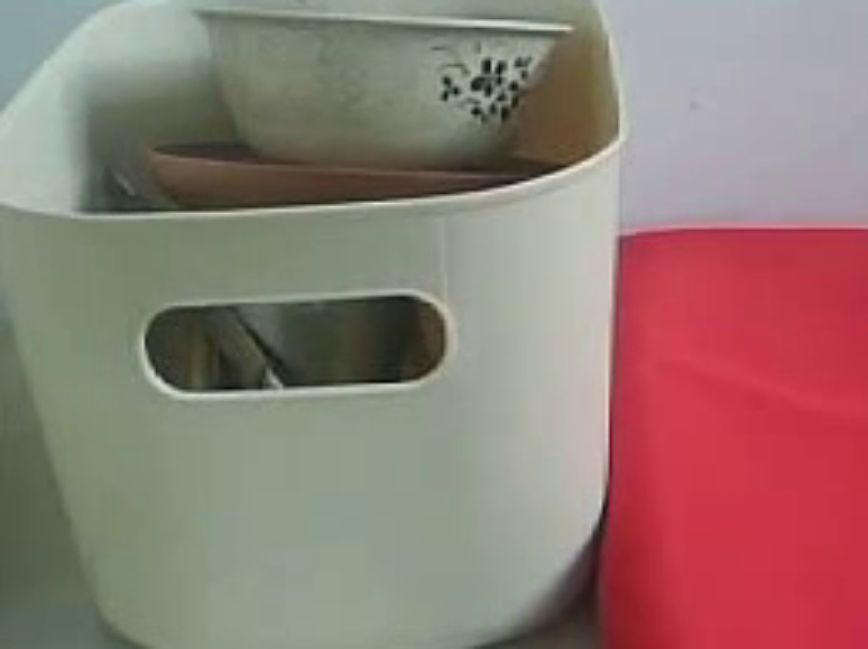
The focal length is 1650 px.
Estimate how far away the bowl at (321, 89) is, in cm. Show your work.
Actual size ≈ 9.9 cm
Edges: (219, 81), (521, 98)
Apparent size = √((521 - 219)² + (98 - 81)²) = 302 px
Depth = focal length × actual size / apparent size = 1650 × 9.9 / 302 = 54.1 cm
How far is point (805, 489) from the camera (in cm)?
50.8
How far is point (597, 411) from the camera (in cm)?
46.8
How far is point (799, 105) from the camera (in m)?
0.663
